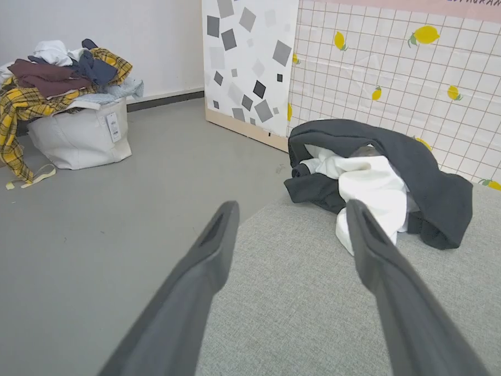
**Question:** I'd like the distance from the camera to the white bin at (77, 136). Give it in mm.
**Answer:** 1037 millimetres

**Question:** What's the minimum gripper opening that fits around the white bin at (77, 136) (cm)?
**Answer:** 22.5 centimetres

